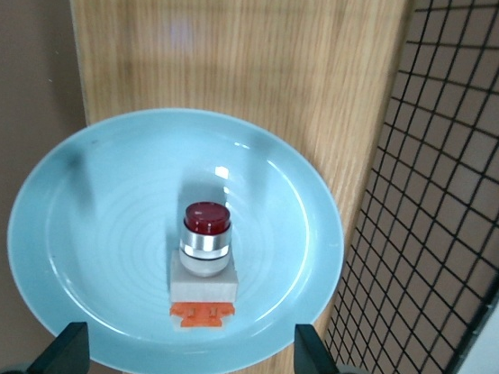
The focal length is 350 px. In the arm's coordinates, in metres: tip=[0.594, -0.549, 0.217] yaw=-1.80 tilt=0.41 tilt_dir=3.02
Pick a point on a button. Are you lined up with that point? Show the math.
Button: pixel (206, 253)
Going straight down, the gripper lands at: (192, 300)
Offset right in the image ≈ 0.008 m
Offset up in the image ≈ 0.030 m
Image right, in the arm's axes = (cos(yaw), sin(yaw)) = (cos(-1.80), sin(-1.80)) = (-0.227, -0.974)
Image up, in the arm's axes = (-sin(yaw), cos(yaw)) = (0.974, -0.227)
Move = offset right × image right + offset up × image up = 0.008 × (-0.227, -0.974) + 0.030 × (0.974, -0.227) = (0.027, -0.015) m
Target = tip + move = (0.594, -0.549) + (0.027, -0.015) = (0.621, -0.564) m
Distance to move = √(0.027² + (-0.015)²) = 0.031 m
Lined up (within 0.02 m)? 0.031 ≥ 0.02, so no
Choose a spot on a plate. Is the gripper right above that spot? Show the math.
Plate: pixel (95, 253)
Going straight down, the gripper lands at: (192, 300)
Offset right in the image ≈ -0.058 m
Offset up in the image ≈ 0.013 m
Image right, in the arm's axes = (cos(yaw), sin(yaw)) = (cos(-1.80), sin(-1.80)) = (-0.227, -0.974)
Image up, in the arm's axes = (-sin(yaw), cos(yaw)) = (0.974, -0.227)
Move = offset right × image right + offset up × image up = -0.058 × (-0.227, -0.974) + 0.013 × (0.974, -0.227) = (0.026, 0.054) m
Target = tip + move = (0.594, -0.549) + (0.026, 0.054) = (0.620, -0.495) m
Distance to move = √(0.026² + 0.054²) = 0.060 m
Lined up (within 0.02 m)? 0.060 ≥ 0.02, so no
